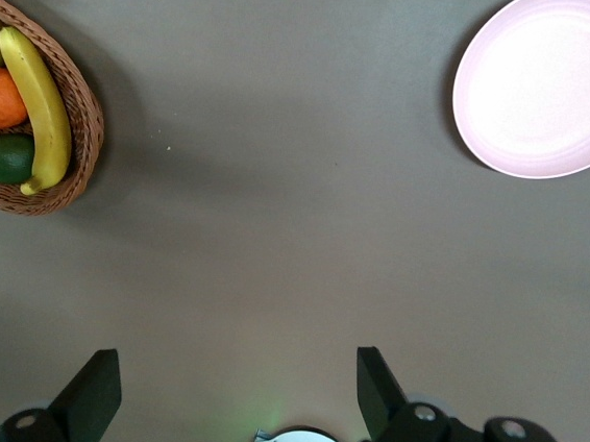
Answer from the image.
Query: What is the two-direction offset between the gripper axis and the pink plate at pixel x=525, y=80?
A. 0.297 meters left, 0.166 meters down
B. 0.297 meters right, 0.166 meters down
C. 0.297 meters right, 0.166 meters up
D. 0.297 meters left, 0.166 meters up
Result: C. 0.297 meters right, 0.166 meters up
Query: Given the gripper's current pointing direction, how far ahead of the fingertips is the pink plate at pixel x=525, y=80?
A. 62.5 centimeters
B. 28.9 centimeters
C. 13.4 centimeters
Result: B. 28.9 centimeters
